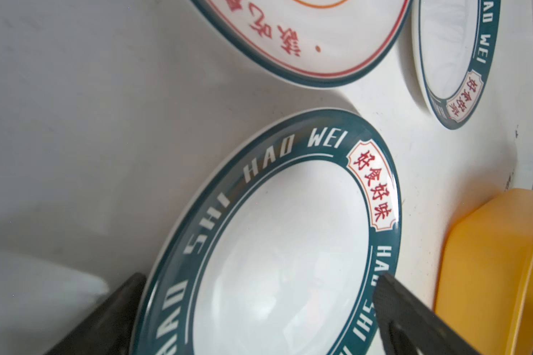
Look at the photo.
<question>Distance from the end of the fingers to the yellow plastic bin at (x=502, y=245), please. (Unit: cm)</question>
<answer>About 29.9 centimeters</answer>
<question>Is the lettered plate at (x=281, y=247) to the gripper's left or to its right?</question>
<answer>Right</answer>
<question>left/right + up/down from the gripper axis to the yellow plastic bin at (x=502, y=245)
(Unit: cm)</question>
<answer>Right: 25.1 centimeters, down: 11.0 centimeters</answer>
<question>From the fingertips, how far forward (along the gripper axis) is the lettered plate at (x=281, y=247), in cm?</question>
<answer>About 3.1 centimeters</answer>
